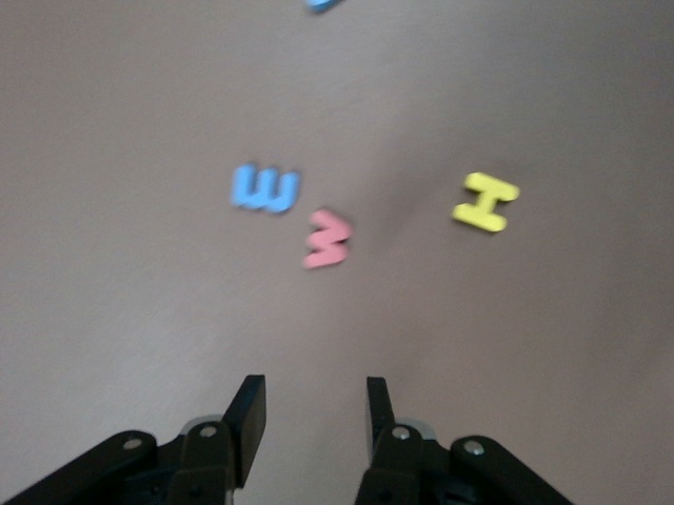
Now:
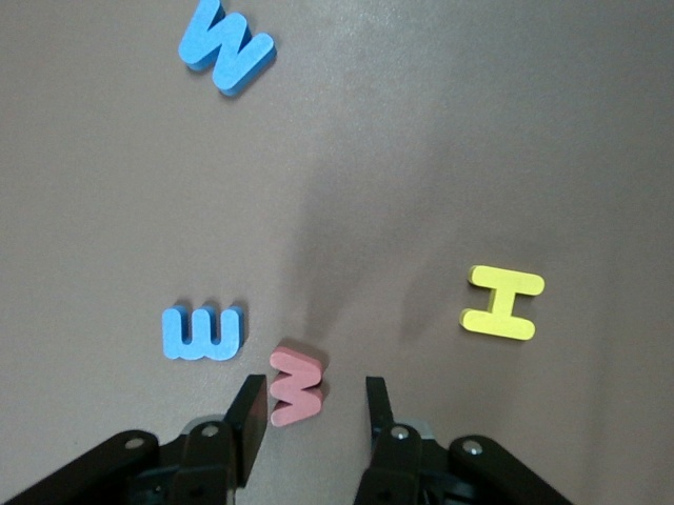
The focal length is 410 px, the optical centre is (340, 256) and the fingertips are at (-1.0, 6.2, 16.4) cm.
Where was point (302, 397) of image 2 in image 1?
[332, 247]
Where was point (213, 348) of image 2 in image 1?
[271, 201]
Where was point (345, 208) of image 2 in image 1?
[386, 115]
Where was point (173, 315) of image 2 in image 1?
[243, 172]
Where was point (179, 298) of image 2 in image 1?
[249, 160]
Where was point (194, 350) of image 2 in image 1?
[256, 201]
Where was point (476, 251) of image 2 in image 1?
[474, 163]
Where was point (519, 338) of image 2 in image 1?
[493, 229]
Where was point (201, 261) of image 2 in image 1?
[272, 135]
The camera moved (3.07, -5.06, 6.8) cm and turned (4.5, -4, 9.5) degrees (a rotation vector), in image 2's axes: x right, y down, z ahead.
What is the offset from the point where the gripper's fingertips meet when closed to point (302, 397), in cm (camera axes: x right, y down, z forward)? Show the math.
In image 1: (332, 247)
Lens distortion: small
Corrected for the turn = (332, 247) rotated by (-4.5, 4, -9.5) degrees = (362, 278)
Parallax in y = 278 - 397 = -119 px
Pixels from centre = 278 - 256 = 22 px
Depth = (focal length × move down - pixels from centre × move ahead) / parallax = (410 × (-5.06) - 22 × 6.8) / (-119) = (-2074.6 - 149.6) / (-119) = -2224.2 / (-119) = 18.7 cm
Right of the camera = (x - centre x) × depth / focal length = (302 - 340) × 18.7 / 410 = -1.7 cm
Down from the camera = (y - centre y) × depth / focal length = (397 - 256) × 18.7 / 410 = 6.4 cm
From the fingertips = (right, down, depth) - fingertips = (-1.7, 6.4, 18.7) - (-1.0, 6.2, 16.4) = (-0.7, 0.2, 2.3) cm
Would the fingertips close on that exact spot? no
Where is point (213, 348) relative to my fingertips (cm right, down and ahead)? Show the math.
In image 1: (271, 201)
Lens distortion: small
Corrected for the turn = (271, 201) rotated by (-4.5, 4, -9.5) degrees = (295, 243)
Parallax in y = 243 - 348 = -105 px
Pixels from centre = 243 - 256 = -13 px
Depth = (focal length × move down - pixels from centre × move ahead) / parallax = (410 × (-5.06) - (-13) × 6.8) / (-105) = (-2074.6 - (-88.4)) / (-105) = -1986.2 / (-105) = 18.9 cm
Right of the camera = (x - centre x) × depth / focal length = (213 - 340) × 18.9 / 410 = -5.9 cm
Down from the camera = (y - centre y) × depth / focal length = (348 - 256) × 18.9 / 410 = 4.2 cm
From the fingertips = (right, down, depth) - fingertips = (-5.9, 4.2, 18.9) - (-1.0, 6.2, 16.4) = (-4.9, -2.0, 2.5) cm
Would the fingertips close on that exact spot? no
